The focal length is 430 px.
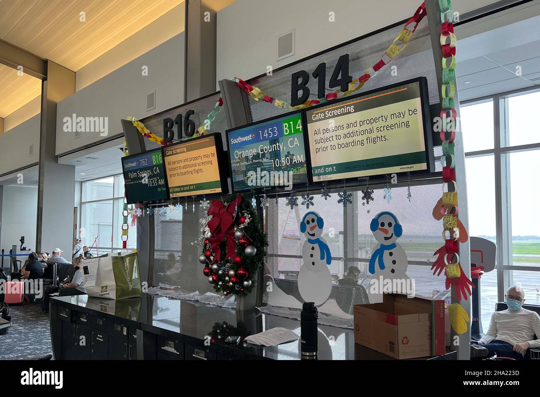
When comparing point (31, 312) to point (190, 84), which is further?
point (31, 312)

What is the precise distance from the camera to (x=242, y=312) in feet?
11.6

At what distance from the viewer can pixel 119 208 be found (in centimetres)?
1557

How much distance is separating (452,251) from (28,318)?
8429 millimetres

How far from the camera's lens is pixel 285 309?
134 inches

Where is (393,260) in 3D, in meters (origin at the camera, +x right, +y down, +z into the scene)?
(0.78, 0.39, 2.71)

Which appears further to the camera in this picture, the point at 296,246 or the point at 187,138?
the point at 187,138

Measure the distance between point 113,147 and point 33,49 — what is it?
11.7 feet

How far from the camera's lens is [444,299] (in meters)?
2.51

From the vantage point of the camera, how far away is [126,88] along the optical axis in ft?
24.8

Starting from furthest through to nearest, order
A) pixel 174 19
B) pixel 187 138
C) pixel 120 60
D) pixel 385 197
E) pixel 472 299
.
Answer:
1. pixel 120 60
2. pixel 174 19
3. pixel 472 299
4. pixel 187 138
5. pixel 385 197

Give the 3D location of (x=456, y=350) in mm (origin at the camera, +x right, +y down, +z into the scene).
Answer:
(992, 809, 2289)

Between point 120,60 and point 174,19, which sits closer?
point 174,19

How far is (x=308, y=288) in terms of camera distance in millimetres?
3223

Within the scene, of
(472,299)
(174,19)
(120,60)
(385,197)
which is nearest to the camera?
(385,197)

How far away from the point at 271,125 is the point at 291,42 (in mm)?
1780

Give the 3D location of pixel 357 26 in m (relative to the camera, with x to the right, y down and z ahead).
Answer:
(0.84, -1.66, 4.15)

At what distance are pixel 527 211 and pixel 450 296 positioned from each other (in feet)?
19.1

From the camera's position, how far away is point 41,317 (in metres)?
8.31

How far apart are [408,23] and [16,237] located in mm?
18214

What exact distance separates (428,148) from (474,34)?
2.06 m

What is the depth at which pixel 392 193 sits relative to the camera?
2762 millimetres

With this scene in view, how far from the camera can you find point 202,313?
3557 mm
